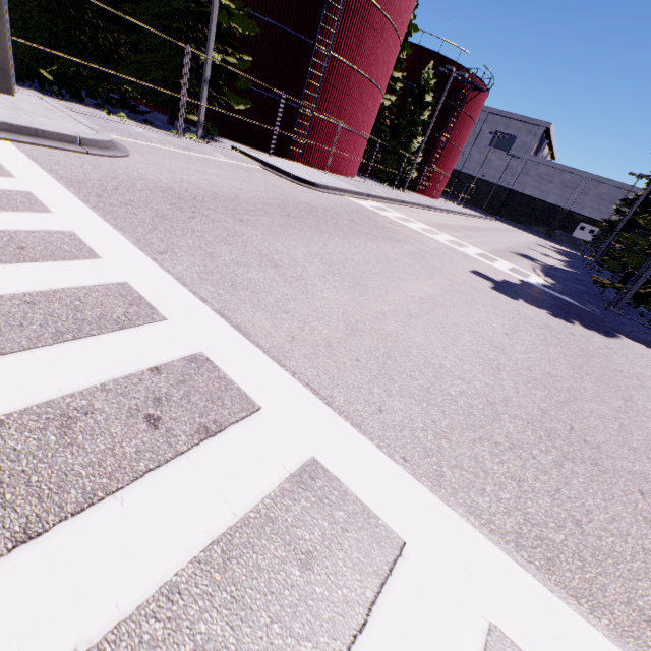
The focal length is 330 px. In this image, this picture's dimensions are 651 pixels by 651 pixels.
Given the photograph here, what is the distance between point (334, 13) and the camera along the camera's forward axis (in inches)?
699

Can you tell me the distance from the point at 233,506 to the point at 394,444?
1444mm

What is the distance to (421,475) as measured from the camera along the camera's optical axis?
2.63m

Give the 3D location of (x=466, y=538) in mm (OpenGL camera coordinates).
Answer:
(987, -1494, -2281)

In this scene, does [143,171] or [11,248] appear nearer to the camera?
[11,248]

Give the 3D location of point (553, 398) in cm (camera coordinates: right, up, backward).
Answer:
(323, -103, -461)

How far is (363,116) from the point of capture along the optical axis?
907 inches

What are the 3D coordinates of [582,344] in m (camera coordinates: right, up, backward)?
(5.86, -0.43, -7.43)

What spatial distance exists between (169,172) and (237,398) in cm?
809

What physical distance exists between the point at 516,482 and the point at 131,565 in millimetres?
2977

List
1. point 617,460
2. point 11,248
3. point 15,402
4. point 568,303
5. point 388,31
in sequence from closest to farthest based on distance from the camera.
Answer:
point 15,402
point 11,248
point 617,460
point 568,303
point 388,31

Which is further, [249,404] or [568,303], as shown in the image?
[568,303]

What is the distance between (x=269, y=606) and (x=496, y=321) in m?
6.59

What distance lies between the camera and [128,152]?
859 cm

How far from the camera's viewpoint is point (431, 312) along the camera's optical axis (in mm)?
5945

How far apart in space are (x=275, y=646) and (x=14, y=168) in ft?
24.1

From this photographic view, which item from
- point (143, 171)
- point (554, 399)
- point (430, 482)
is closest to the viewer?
point (430, 482)

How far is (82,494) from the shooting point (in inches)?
69.0

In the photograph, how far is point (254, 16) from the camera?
17.0m

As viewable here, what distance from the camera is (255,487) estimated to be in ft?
6.88

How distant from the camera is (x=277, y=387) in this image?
296 cm

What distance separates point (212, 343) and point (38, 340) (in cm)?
130

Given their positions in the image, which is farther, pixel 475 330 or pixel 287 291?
pixel 475 330
